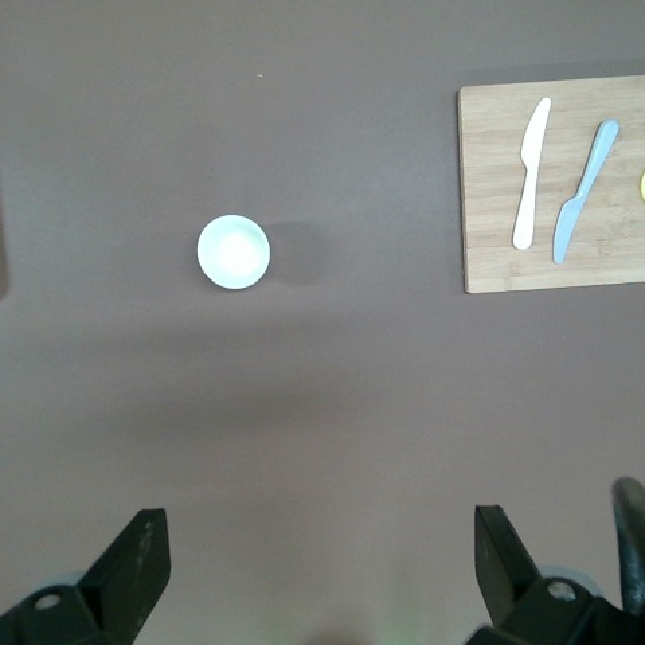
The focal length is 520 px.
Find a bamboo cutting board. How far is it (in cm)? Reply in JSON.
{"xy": [625, 241], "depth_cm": 62.6}
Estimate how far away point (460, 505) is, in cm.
68.2
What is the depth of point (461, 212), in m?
0.626
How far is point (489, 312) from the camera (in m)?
0.645
